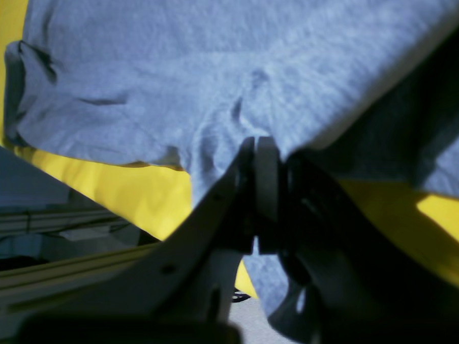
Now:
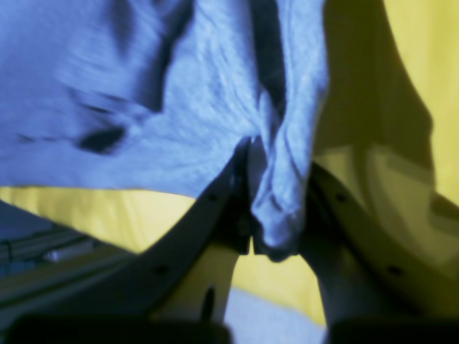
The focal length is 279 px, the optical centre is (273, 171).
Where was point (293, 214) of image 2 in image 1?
moved
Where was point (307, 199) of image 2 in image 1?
on the gripper
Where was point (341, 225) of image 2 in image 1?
on the gripper
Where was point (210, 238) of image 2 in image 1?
on the gripper
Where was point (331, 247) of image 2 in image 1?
on the gripper
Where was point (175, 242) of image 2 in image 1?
on the gripper
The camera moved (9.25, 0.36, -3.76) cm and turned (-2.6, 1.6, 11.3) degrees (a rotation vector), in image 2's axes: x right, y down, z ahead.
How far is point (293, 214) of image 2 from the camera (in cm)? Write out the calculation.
Match in image 1: it moved, so can't triangulate
Depth ≈ 8.8 cm
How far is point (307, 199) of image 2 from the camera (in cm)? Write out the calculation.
Match in image 1: it moves with the camera, so can't triangulate
Depth ≈ 9.3 cm
